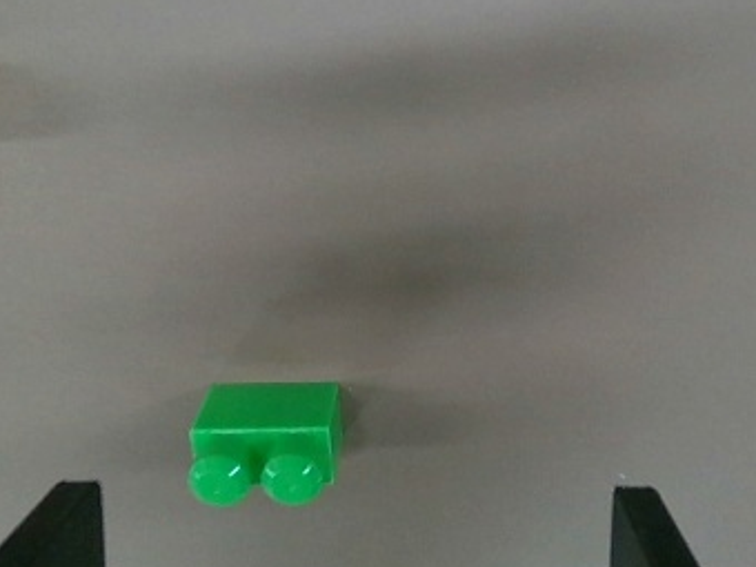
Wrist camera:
Operator: With the gripper opened to 0.1 metres, will the green brick fit between the fingers?
(A) No (B) Yes
Robot: B
Operator: Find the distance between the green brick and the camera.
(A) 0.375 metres (B) 0.747 metres (C) 0.529 metres (D) 1.054 metres
Robot: A
